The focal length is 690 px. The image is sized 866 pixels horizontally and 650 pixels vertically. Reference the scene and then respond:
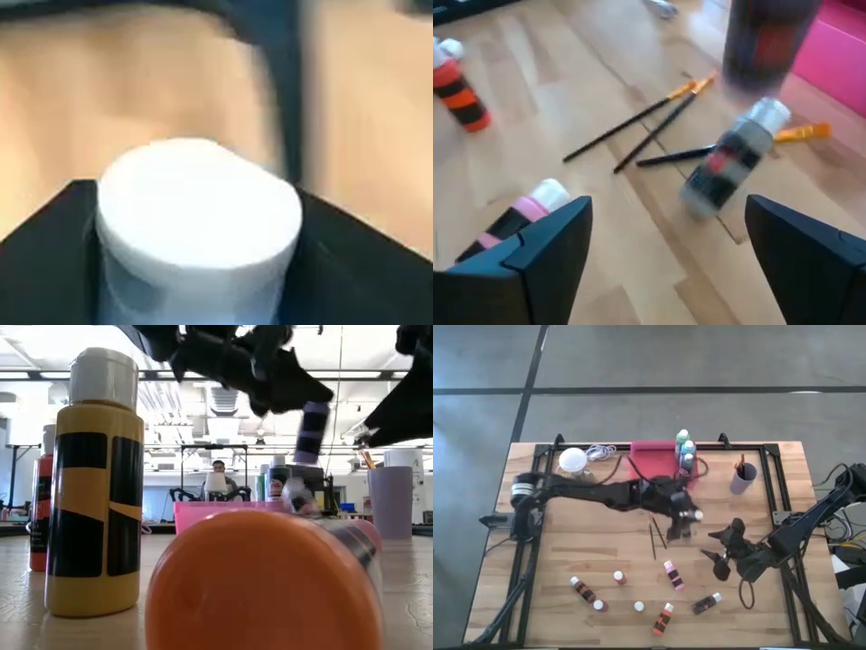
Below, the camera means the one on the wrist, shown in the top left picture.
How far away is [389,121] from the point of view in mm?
381

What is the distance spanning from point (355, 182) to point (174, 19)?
155mm

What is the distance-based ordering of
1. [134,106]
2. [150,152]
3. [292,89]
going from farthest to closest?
1. [134,106]
2. [292,89]
3. [150,152]

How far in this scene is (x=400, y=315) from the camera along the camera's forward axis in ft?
0.229

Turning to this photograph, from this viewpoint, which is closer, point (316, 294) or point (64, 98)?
point (316, 294)

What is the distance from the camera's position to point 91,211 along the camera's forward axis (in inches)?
3.70

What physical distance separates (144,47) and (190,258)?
33.7 centimetres

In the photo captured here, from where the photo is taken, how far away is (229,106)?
383mm

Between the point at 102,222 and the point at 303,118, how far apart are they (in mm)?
109

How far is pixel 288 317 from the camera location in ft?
0.325

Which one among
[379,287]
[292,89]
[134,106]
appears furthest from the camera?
[134,106]

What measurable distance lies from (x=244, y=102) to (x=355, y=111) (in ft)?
0.197

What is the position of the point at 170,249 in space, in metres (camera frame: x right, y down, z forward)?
(-0.006, 0.011, 0.085)

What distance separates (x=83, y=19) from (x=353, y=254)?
36.7cm

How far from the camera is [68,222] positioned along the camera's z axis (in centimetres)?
8.9

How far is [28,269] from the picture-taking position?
7.5cm

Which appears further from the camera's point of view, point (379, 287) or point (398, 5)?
point (398, 5)

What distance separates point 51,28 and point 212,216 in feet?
1.162

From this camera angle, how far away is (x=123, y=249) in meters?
0.087

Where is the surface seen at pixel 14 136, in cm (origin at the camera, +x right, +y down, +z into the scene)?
(-11.0, -1.4, 36.1)

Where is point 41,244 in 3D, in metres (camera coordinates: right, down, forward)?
(-0.021, 0.010, 0.082)

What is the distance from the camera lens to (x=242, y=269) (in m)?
0.086

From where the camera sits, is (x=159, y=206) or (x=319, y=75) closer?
(x=159, y=206)
